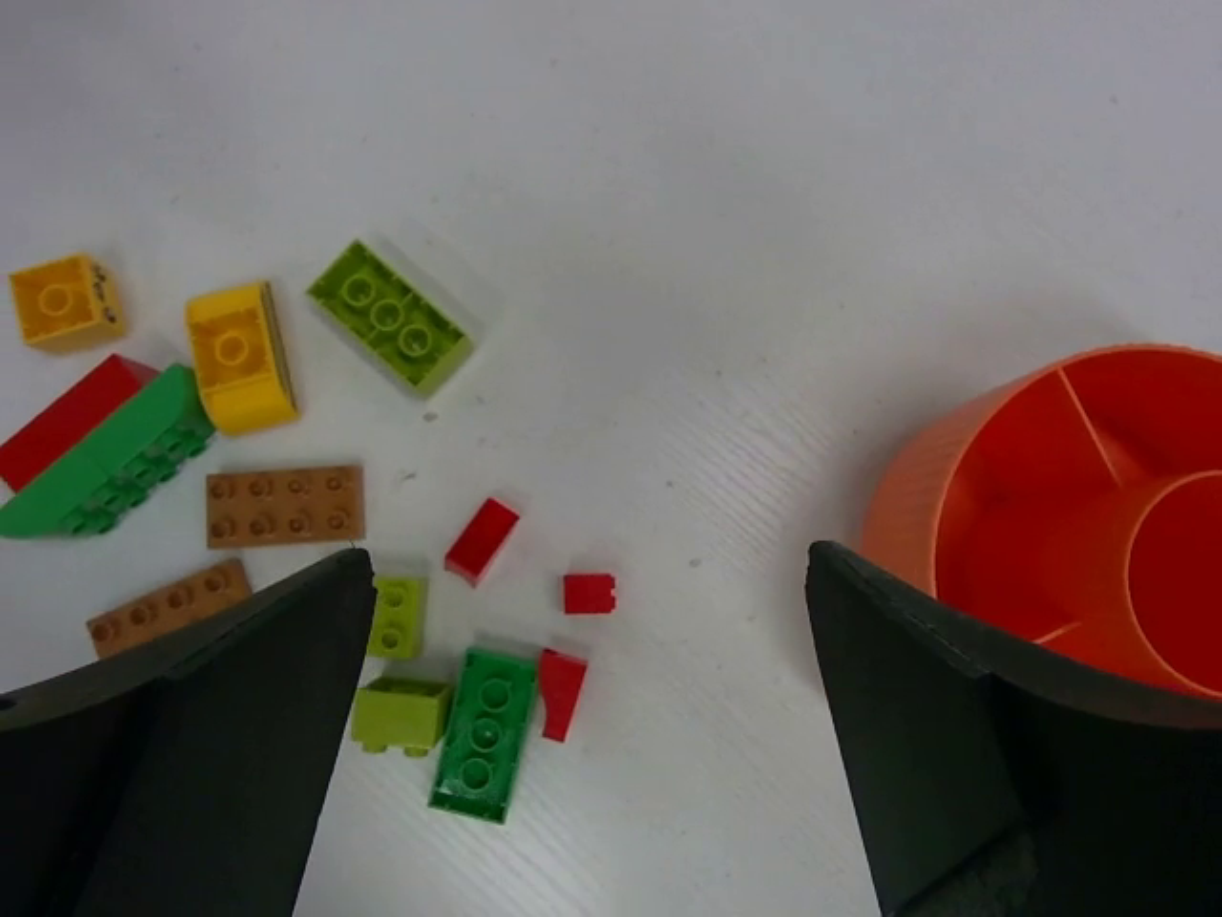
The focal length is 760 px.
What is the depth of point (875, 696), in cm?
11.0
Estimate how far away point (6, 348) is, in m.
0.326
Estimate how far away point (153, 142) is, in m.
0.338
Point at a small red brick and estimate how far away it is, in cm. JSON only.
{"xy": [484, 539], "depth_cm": 30.7}
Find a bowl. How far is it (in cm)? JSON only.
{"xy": [917, 507], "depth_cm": 24.6}
